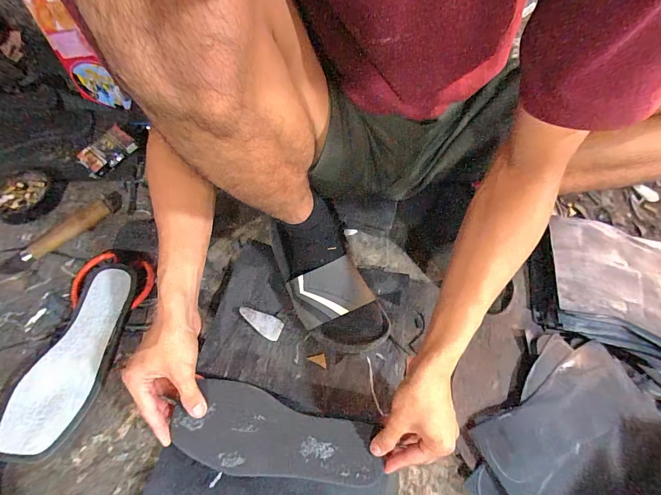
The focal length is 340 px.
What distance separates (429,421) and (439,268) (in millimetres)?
276

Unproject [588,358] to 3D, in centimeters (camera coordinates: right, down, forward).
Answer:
(38.2, 16.4, 50.9)

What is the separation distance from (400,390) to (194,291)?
26.3cm

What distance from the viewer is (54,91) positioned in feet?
2.30

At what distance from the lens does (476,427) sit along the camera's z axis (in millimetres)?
451

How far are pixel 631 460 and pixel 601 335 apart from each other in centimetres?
16.7

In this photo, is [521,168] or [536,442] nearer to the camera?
[521,168]

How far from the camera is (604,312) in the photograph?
1.736ft

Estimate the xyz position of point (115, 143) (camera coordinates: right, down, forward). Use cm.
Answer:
(-39.5, -19.1, 63.1)

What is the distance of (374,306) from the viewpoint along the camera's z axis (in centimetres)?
51.0

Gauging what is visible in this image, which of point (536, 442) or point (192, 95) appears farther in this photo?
point (536, 442)

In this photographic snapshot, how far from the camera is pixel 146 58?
166mm

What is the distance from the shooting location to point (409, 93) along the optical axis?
12.26 inches

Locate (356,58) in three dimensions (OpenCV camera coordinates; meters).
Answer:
(0.022, -0.156, 0.282)

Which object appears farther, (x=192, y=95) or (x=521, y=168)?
(x=521, y=168)

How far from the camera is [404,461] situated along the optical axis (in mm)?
381

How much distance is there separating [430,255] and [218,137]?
0.44 m

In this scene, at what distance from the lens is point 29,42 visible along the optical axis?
0.78m

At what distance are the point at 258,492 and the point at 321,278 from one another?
0.875 ft

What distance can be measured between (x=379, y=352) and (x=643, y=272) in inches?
18.68

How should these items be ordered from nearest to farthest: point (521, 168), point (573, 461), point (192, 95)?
point (192, 95) < point (521, 168) < point (573, 461)

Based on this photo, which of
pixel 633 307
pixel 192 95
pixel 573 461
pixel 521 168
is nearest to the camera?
pixel 192 95

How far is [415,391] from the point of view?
360 millimetres
